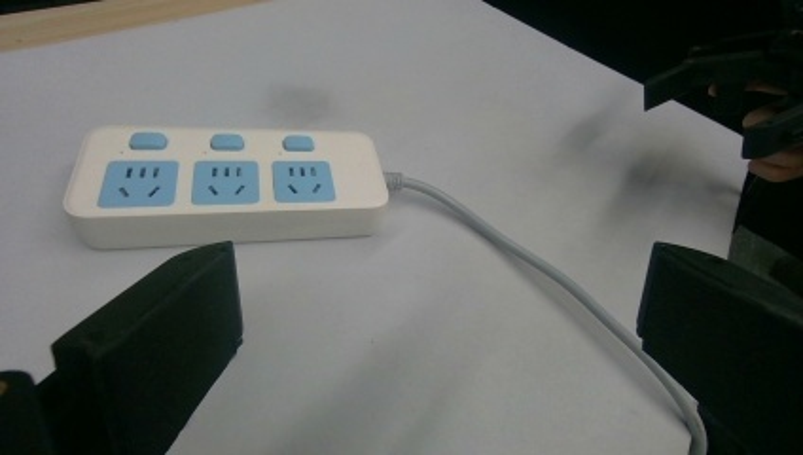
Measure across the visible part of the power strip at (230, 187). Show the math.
Actual span ≈ 16.4 cm
Edges: (69, 187), (385, 187)
Apparent span = 385 - 69 = 316 px
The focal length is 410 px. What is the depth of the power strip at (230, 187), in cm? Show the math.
Distance = focal length * actual span / apparent span = 410 * 16.4 / 316 = 21.3 cm
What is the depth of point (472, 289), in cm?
25.2
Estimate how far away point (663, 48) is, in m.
0.584
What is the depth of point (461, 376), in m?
0.214
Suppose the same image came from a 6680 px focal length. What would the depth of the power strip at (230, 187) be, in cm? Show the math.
Distance = focal length * actual span / apparent span = 6680 * 16.4 / 316 = 346.7 cm
